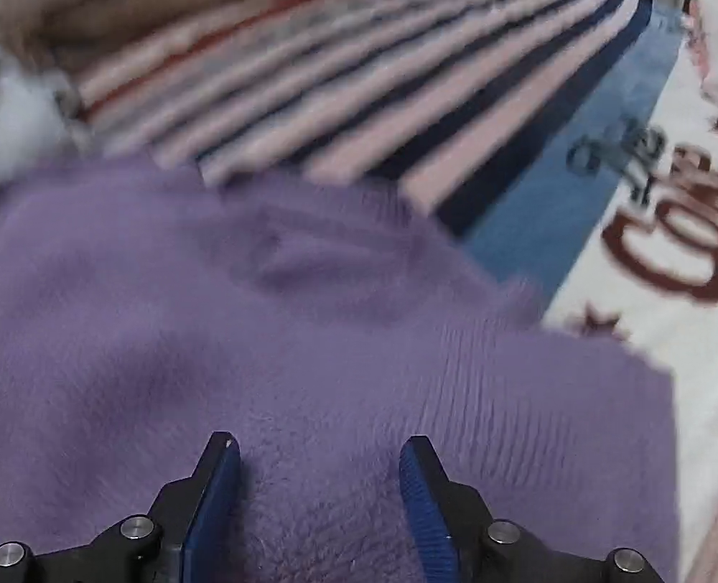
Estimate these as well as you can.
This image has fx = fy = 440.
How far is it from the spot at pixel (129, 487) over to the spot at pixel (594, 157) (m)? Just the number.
0.386
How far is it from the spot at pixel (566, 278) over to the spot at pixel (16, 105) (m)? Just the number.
0.460
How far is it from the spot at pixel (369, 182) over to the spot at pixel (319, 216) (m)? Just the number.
0.065
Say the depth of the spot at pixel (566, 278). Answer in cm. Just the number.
25.4
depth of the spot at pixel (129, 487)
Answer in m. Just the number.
0.112
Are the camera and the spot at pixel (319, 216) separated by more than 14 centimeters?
yes
